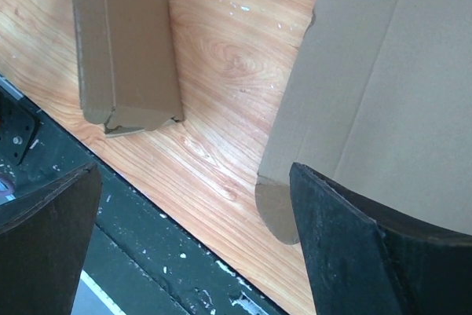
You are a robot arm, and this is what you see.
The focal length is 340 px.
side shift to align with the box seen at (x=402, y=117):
right: 16.3 cm
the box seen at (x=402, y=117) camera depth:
25.4 cm
